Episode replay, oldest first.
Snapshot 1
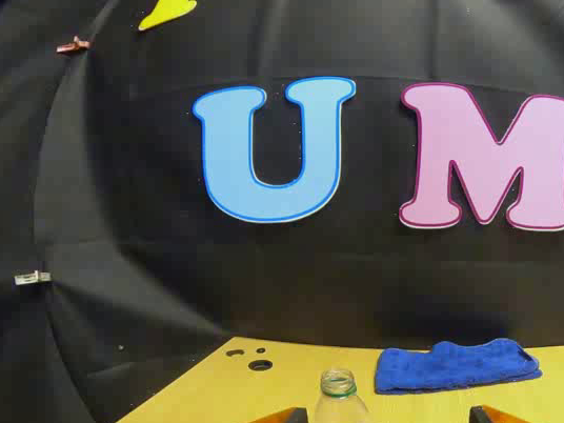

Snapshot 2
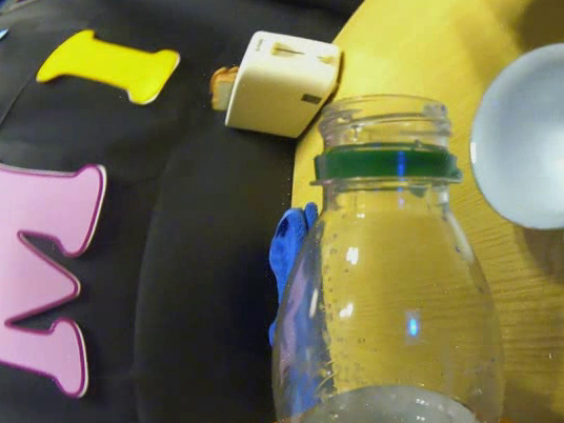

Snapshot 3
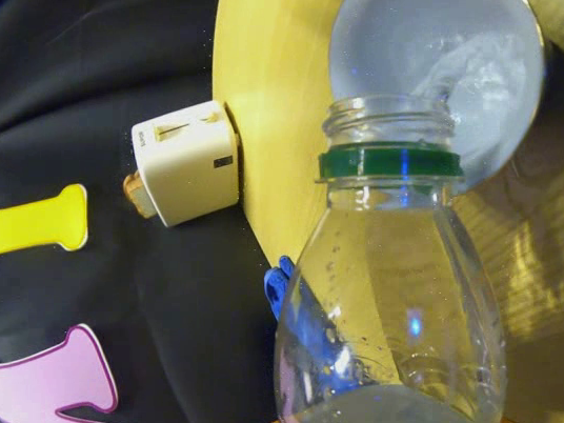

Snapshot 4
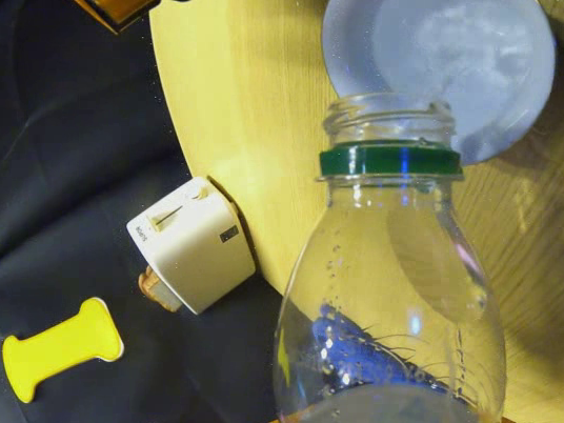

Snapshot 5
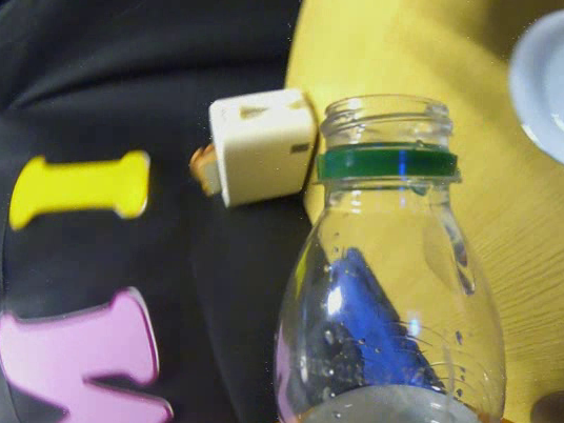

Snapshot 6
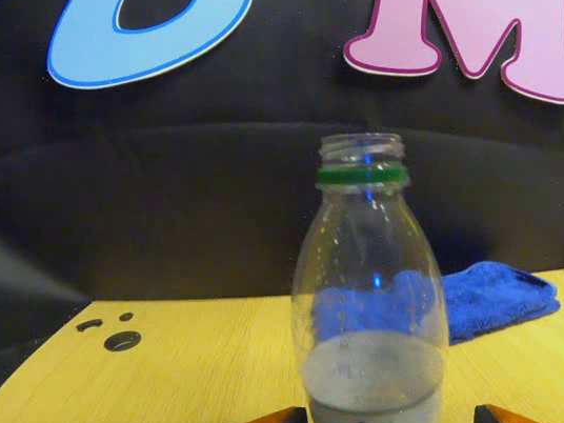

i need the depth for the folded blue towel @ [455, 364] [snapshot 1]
51.0 cm.
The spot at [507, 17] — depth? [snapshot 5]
14.6 cm.
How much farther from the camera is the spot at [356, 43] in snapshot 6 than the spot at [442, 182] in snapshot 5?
29.6 cm.
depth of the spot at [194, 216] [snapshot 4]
47.1 cm.
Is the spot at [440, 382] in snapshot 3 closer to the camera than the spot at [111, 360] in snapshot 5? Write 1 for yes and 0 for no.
1
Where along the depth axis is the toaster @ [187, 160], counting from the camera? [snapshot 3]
46.7 cm.
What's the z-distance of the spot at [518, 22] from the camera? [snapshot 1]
48.7 cm.
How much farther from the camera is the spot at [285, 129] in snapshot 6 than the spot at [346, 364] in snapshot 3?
36.5 cm.
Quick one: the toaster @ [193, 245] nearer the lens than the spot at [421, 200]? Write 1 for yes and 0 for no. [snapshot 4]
0
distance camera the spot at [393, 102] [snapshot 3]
7.6 cm.
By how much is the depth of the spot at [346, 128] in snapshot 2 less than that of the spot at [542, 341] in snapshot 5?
9.4 cm.
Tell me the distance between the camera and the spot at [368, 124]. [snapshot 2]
7.8 cm.
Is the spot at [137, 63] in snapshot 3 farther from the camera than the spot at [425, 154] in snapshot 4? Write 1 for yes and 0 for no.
1
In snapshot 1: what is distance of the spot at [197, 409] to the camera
47.0 cm.
